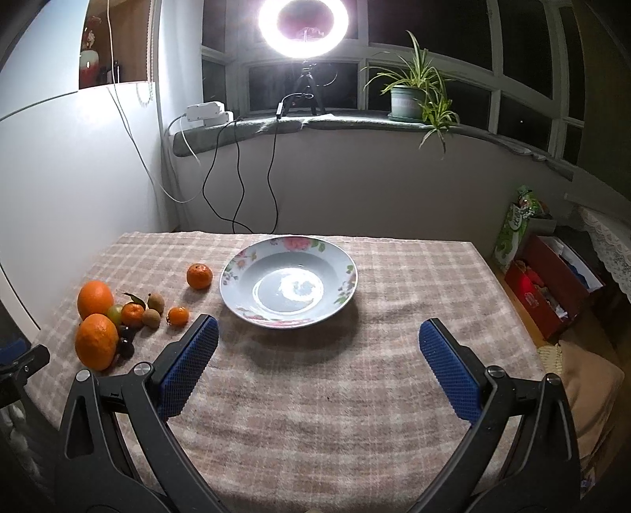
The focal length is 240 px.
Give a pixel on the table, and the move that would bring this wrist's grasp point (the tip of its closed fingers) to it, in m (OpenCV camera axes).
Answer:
(315, 414), offset (-0.003, 0.114, 0.055)

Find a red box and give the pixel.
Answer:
(552, 284)

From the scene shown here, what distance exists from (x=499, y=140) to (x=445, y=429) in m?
0.799

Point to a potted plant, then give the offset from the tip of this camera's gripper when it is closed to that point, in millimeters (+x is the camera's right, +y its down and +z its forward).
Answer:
[410,94], offset (264, -476, 425)

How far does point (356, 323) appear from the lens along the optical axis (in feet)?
0.915

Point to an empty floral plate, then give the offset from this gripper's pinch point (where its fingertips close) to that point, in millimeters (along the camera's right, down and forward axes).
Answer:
(288, 281), offset (-41, 9, 207)

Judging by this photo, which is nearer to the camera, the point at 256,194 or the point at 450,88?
the point at 256,194

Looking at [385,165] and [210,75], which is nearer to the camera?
[385,165]

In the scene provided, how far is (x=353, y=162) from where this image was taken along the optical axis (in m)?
0.640

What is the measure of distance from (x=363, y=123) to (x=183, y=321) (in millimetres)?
606

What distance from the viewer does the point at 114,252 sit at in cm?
40.4

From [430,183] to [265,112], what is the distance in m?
1.097

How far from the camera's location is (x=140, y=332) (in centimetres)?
24.9

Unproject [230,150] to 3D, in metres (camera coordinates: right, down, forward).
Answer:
(-0.245, -0.280, 0.619)

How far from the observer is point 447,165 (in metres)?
0.617

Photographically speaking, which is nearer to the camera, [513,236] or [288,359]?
[288,359]

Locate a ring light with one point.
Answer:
(302,23)

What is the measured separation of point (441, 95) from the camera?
0.481 metres

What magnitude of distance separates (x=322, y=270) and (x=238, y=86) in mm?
1317

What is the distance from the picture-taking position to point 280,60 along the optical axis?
1.054m

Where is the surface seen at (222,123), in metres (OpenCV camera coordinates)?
(-0.287, -0.377, 0.623)

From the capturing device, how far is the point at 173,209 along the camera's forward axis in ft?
2.423
